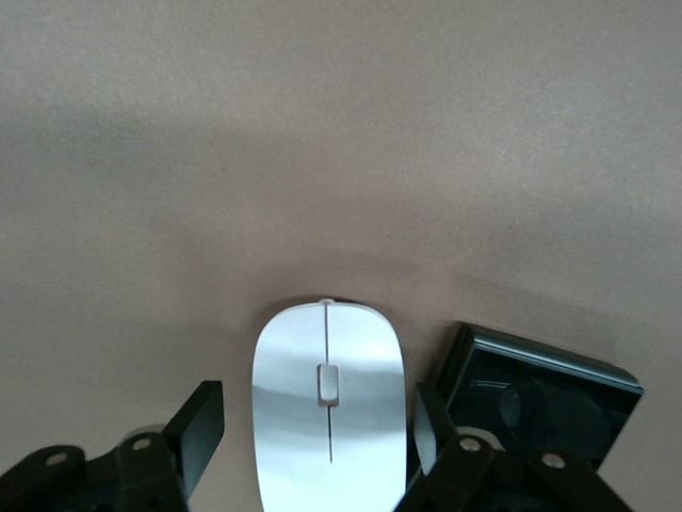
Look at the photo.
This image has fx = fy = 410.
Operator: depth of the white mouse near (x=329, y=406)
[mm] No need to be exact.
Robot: 149 mm
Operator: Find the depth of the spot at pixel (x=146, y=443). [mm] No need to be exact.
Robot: 111 mm
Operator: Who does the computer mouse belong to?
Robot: The photo doesn't show who owns it, so I can't tell.
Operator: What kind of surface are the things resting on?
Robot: A plain, smooth greyish-beige surface.
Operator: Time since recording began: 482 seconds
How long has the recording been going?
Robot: It has been going for 482 seconds.
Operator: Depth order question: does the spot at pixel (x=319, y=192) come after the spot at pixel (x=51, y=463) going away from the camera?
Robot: yes
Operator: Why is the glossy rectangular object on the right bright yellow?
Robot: It isn't yellow; the glossy object on the right is black.
